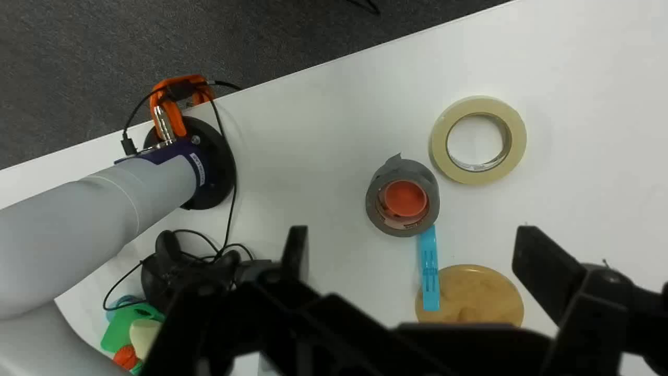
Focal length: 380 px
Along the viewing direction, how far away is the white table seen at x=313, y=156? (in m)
about 0.589 m

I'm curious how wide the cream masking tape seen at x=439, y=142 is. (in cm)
about 12.3 cm

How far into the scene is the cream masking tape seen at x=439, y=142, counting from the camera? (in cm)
about 52.8 cm

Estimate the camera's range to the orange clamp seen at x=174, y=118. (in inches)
about 23.3 in

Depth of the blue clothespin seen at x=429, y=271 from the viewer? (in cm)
about 56.3 cm

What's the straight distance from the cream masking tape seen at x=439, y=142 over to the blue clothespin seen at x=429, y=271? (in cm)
about 18.8 cm

